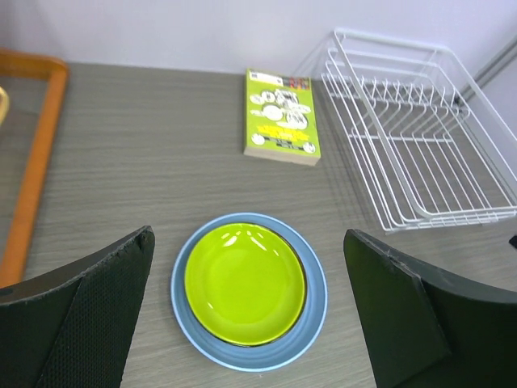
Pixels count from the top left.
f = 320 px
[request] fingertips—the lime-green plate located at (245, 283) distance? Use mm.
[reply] about 268 mm
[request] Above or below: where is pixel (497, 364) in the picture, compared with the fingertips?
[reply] below
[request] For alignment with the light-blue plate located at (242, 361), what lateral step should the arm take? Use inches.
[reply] left by 0.6 in
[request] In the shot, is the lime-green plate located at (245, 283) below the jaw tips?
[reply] yes
